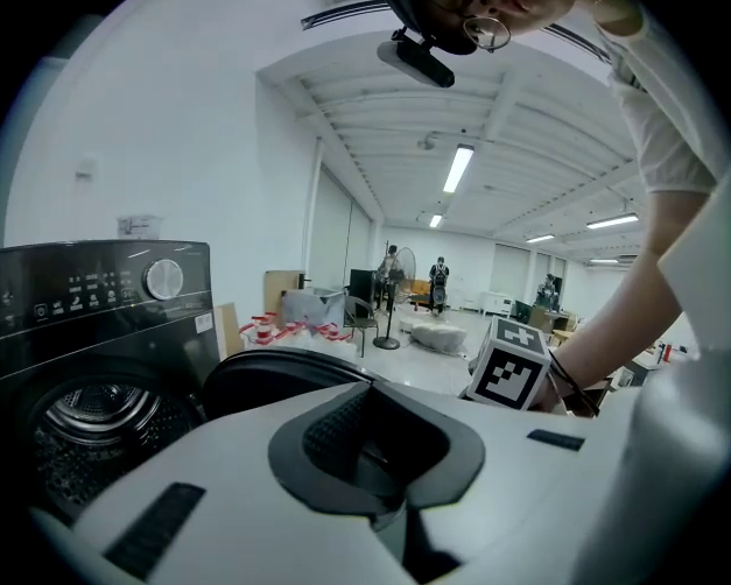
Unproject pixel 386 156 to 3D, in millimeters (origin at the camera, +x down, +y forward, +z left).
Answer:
(-2188, 2410, -334)

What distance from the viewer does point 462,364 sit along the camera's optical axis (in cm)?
202.6

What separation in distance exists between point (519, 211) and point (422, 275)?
126.77 inches

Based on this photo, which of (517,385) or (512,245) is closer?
(517,385)

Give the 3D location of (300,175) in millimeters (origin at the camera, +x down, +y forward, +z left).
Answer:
(-1316, 1694, 729)

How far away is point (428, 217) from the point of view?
16.048 feet

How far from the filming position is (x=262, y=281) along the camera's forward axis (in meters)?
1.48

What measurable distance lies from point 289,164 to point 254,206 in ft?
2.16

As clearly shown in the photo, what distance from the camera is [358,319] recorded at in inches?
93.78

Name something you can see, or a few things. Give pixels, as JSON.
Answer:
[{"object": "machine", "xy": [99, 343]}]

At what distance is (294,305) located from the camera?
1667 mm

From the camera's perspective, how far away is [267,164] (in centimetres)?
123.3

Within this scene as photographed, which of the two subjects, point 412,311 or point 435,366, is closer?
point 435,366

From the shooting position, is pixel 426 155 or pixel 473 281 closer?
pixel 426 155

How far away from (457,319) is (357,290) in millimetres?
2519

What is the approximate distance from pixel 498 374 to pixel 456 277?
226.75 inches

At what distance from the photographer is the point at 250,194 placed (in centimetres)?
116.1

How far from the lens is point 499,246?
4810 mm
